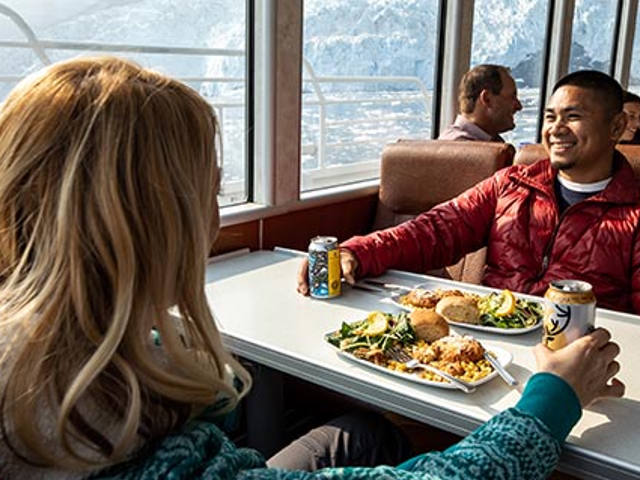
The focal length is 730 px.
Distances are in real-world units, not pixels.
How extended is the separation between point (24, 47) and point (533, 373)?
2.79 meters

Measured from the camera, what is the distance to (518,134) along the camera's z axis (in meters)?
5.55

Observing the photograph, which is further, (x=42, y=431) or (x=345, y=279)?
(x=345, y=279)

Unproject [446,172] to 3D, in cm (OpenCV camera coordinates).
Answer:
(46, -25, 270)

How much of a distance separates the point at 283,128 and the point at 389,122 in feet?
9.81

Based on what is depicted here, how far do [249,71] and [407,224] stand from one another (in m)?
0.97

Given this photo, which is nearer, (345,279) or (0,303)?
(0,303)

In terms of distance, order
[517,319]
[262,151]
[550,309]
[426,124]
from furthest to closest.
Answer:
[426,124] → [262,151] → [517,319] → [550,309]

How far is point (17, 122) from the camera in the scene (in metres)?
0.74

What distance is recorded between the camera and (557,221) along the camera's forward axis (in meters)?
2.05

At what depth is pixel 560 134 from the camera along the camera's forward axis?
2.04 metres

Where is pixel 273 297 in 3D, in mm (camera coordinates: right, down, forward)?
(-116, 142, 1808)

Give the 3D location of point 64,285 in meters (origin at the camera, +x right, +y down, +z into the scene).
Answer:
(-0.25, 0.04, 0.70)

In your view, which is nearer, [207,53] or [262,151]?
[262,151]

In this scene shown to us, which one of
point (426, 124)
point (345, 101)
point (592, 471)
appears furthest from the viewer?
point (345, 101)

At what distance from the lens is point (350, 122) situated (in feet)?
17.5

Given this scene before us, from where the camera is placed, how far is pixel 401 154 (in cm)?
283

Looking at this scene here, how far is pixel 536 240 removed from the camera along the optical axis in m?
2.09

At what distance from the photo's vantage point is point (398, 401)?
123 cm

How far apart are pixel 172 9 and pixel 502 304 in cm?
270

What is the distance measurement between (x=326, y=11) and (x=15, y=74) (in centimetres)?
163

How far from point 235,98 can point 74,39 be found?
105 cm

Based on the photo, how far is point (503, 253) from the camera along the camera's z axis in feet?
7.05
